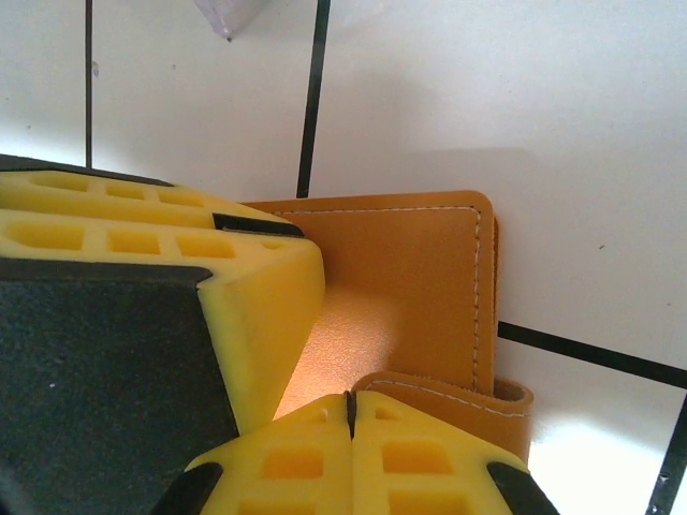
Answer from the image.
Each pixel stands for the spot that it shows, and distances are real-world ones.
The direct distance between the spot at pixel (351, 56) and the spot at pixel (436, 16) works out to 23mm.
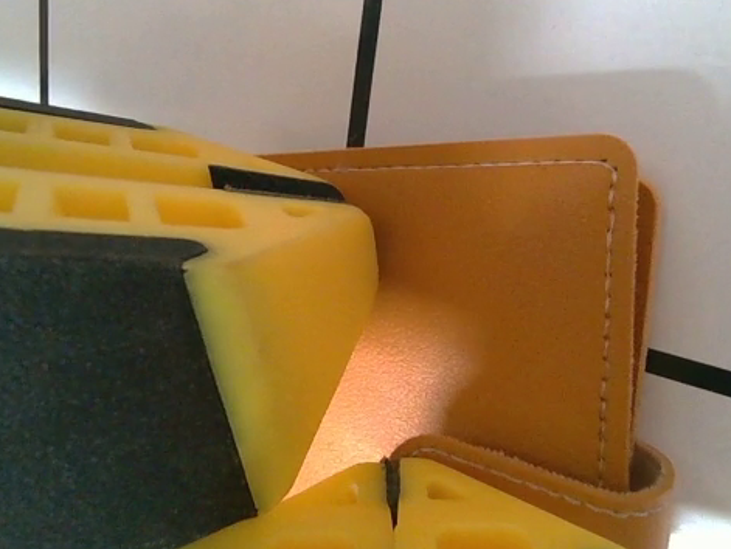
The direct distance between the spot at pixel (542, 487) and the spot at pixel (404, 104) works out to 68mm.
